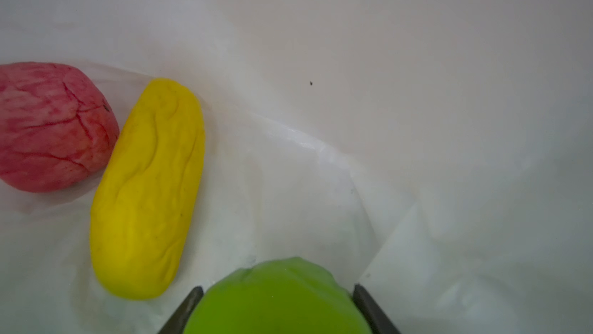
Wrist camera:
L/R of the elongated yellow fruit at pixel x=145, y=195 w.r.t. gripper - left
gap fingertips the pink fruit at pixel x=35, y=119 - 14 centimeters
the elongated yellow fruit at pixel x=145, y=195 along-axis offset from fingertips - 4 centimeters
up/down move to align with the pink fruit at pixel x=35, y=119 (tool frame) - 5 centimeters up
